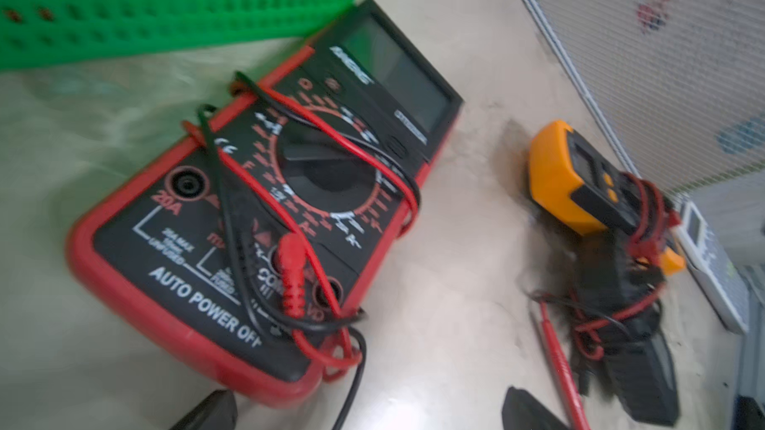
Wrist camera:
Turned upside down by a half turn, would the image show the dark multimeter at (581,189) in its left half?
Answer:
yes
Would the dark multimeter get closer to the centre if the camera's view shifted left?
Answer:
no
